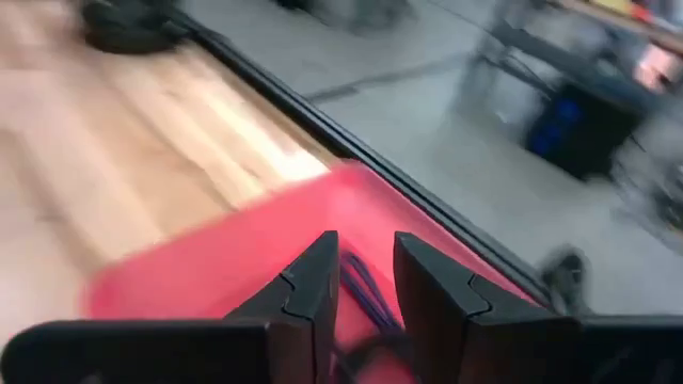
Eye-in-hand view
- What depth does the camera see the point at column 316, row 292 at? (Unit: m) Tell me briefly.
- 0.07 m.
- The point at column 457, row 28 — depth? (Unit: m) Tell me briefly.
- 3.93 m.
- Given the pink bin at pixel column 225, row 268 and the point at column 304, row 22, return the one closer to the camera. Tell me briefly.
- Closer: the pink bin at pixel column 225, row 268
- From this vantage point, how far off is the point at column 540, row 164? (Unit: m) Tell me briefly.
- I'd estimate 2.19 m.
- please estimate depth for the point at column 340, row 76
(Unit: m) Tell me briefly.
- Looks like 2.46 m.
- What's the z-distance of the point at column 317, row 48 from the camera? (Unit: m) Tell me briefly.
- 2.72 m.
- Give me the depth of the point at column 513, row 49. (Unit: m) Tell me briefly.
- That's 2.62 m.
- Determine the distance from the pink bin at pixel column 225, row 268 to the point at column 540, row 164. (Unit: m) Tell me briefly.
- About 2.40 m, straight-line.
